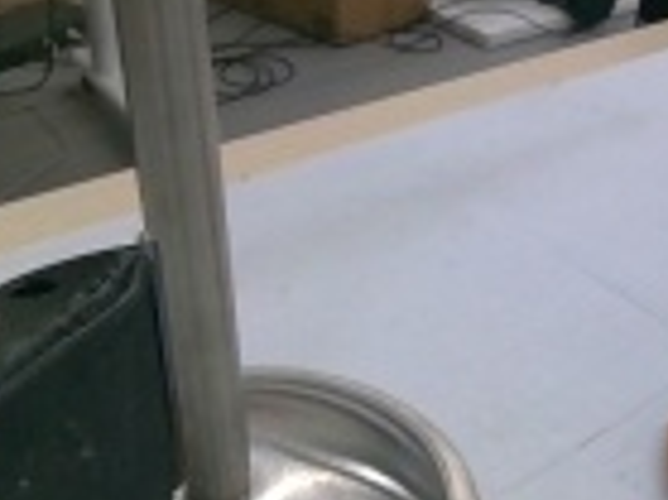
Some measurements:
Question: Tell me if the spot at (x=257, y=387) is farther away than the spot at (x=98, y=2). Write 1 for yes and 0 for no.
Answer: 0

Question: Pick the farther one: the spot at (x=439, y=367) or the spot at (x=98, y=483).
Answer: The spot at (x=439, y=367)

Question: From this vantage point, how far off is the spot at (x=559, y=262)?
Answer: 17.0 inches

